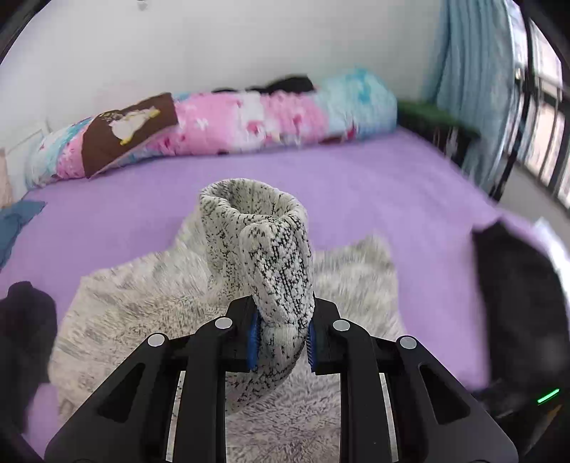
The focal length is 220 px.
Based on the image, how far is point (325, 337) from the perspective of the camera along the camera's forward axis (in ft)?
0.240

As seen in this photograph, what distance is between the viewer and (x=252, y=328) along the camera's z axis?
77mm

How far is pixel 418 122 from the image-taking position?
0.744m

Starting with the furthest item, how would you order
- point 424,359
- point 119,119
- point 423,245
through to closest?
point 119,119 > point 423,245 > point 424,359

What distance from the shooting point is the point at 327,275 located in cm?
29.5

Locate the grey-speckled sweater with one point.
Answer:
(221, 303)

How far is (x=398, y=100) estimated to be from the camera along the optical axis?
0.933m

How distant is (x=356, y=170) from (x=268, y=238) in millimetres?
610

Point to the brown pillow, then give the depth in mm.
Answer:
(130,125), 601 mm

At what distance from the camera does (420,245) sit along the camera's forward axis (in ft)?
1.262

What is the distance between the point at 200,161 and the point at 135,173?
0.814ft

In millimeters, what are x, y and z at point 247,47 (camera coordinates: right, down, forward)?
(-166, -879, 757)

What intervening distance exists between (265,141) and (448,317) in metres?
0.690

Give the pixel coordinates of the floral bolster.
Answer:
[271, 118]

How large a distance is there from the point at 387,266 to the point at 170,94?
3.486 feet

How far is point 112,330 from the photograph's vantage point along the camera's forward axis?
0.221 metres

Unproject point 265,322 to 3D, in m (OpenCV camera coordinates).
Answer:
(-0.007, 0.037, 0.085)

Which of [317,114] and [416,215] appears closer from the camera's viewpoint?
[416,215]

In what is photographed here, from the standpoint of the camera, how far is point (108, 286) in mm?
283

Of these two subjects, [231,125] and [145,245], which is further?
[231,125]
